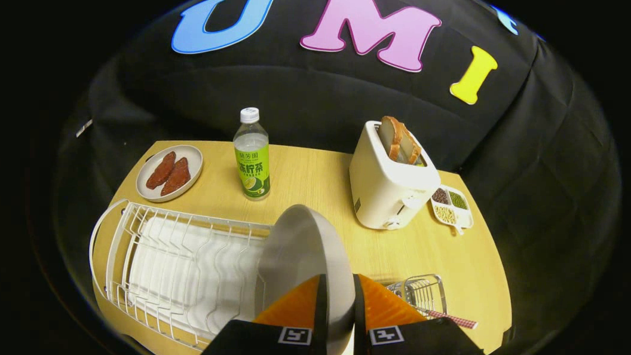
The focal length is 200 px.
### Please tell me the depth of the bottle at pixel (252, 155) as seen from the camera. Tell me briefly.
The bottle at pixel (252, 155) sits about 11.6 inches away.

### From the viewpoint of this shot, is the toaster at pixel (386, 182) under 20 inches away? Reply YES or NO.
YES.

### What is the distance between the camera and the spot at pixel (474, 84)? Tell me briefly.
It's roughly 17.3 inches from the lens.

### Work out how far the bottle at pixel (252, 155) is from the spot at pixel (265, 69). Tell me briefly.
Roughly 12.3 inches.

